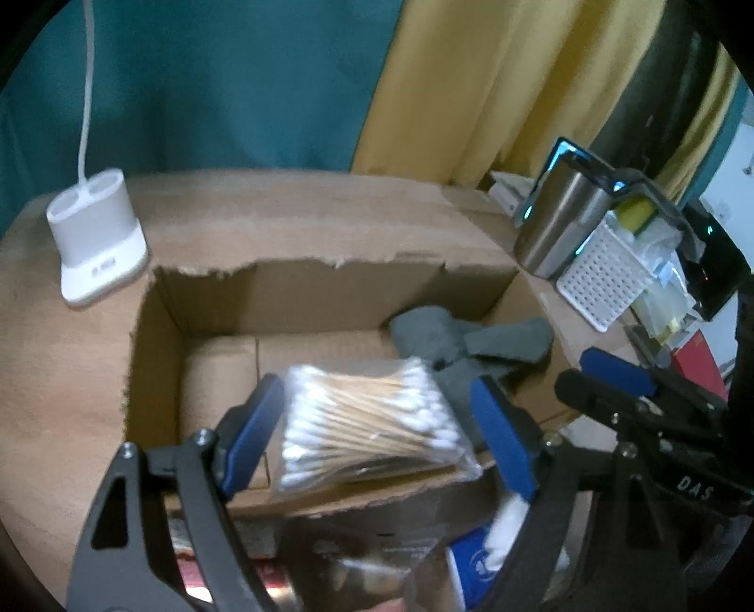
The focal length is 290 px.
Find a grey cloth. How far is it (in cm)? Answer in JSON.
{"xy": [425, 332], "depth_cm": 18.9}
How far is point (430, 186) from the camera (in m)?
0.435
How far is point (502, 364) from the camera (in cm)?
18.5
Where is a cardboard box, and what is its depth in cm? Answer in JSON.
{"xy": [210, 332], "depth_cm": 17.4}
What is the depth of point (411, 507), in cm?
14.5
